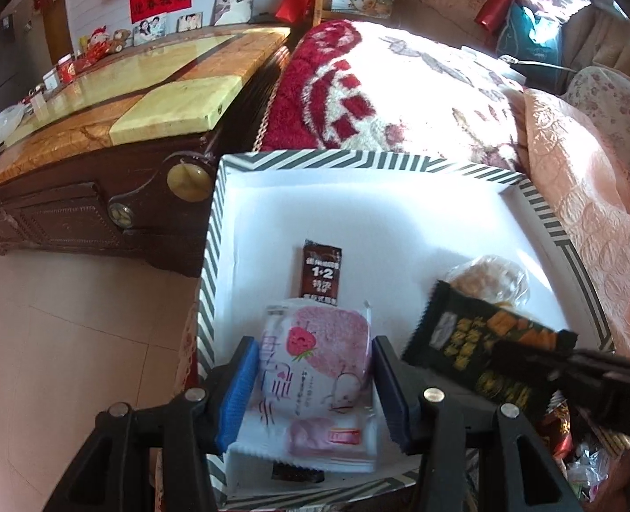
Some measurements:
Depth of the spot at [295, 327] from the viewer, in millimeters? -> 111 mm.
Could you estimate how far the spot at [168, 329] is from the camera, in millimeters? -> 547 mm.
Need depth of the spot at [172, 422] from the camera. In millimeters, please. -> 55 mm.
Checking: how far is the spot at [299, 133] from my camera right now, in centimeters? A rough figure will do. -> 25 cm.
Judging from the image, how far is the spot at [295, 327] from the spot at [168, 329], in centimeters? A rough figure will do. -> 57 cm.
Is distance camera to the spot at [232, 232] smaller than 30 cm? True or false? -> True.
